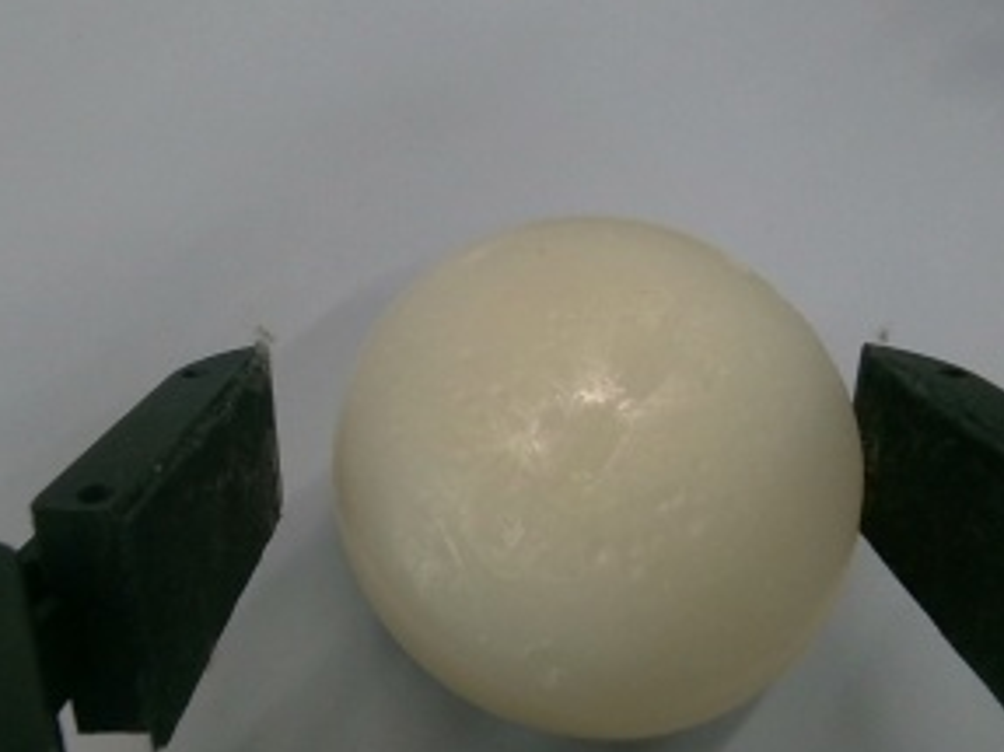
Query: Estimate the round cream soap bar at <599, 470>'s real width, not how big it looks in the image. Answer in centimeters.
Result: roughly 6.4 centimeters
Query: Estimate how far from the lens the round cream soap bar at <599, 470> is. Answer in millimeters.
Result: roughly 86 millimeters
